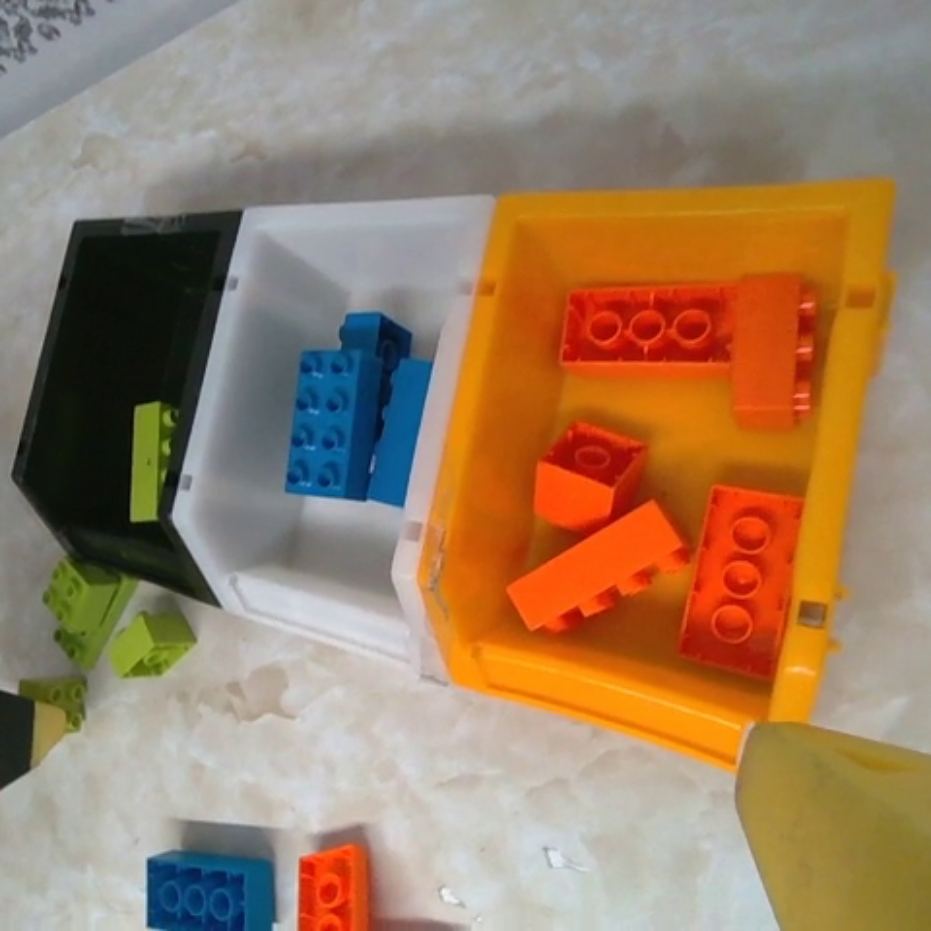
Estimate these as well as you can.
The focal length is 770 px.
[request] Is the white bin seen at (315,567) less than 40 centimetres from the gripper's fingertips? Write 1 for yes and 0 for no.
[reply] 1
[request] My fingers vs the orange brick seen at (613,563): how far apart, left to right, in centimeters? A rough figure will do.
[reply] 9 centimetres to the right
[request] How far away from the fingertips is the orange-yellow bin seen at (617,674), in centimeters? A rough figure will do.
[reply] ~19 centimetres
[request] how far away is the orange brick seen at (613,563) from the camera in this shot
Measure in centimeters. A rough figure will do.
[reply] ~27 centimetres
